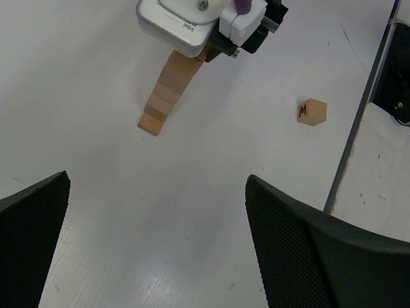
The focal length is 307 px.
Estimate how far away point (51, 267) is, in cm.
35.0
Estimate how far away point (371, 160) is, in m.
0.484
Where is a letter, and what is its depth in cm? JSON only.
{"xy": [312, 112], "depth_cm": 45.4}
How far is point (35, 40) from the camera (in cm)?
41.8
